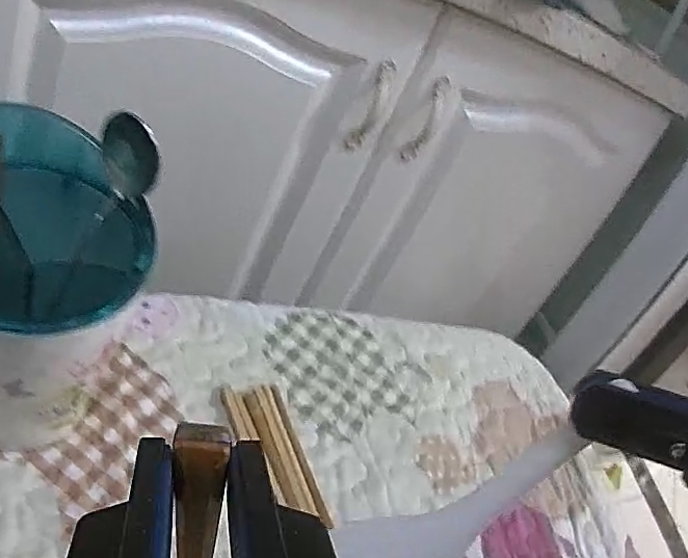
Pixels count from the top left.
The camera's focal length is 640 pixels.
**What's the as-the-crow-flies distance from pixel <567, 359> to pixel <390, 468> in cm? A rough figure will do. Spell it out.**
Seventy-one centimetres.

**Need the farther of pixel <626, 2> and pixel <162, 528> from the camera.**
Pixel <626, 2>.

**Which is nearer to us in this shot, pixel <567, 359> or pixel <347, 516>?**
Pixel <347, 516>.

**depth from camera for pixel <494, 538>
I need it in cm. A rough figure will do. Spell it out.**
Forty centimetres.

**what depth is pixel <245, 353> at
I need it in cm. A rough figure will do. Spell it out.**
Forty-two centimetres.

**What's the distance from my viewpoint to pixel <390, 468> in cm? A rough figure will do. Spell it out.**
Forty-one centimetres.

